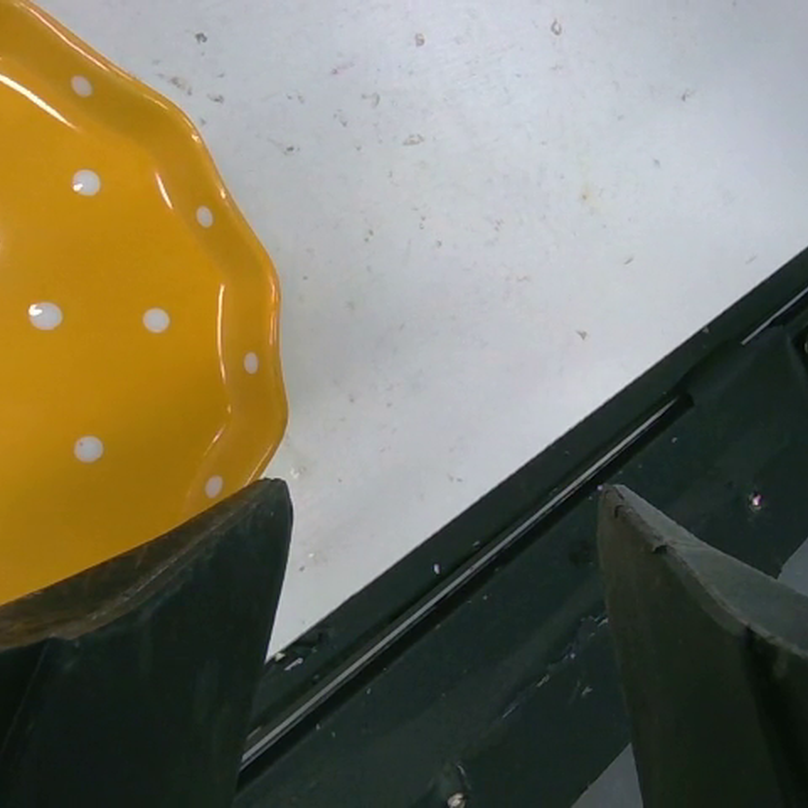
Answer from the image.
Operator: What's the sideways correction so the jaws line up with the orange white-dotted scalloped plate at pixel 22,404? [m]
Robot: 0.12 to the left
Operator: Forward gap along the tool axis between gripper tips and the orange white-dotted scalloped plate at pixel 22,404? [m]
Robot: 0.05
